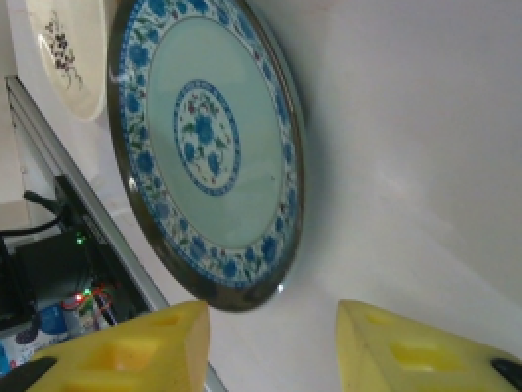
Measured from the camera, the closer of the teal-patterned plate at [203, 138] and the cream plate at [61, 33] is the teal-patterned plate.
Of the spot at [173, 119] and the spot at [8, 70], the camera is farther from the spot at [8, 70].
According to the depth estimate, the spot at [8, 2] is 393 millimetres from the camera.
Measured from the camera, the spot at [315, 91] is 121 millimetres away.
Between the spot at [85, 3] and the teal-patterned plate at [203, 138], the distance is 141 millimetres.
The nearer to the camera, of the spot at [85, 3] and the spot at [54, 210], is the spot at [85, 3].
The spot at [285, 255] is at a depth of 134 millimetres.
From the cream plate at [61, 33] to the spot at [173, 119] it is 166 millimetres.
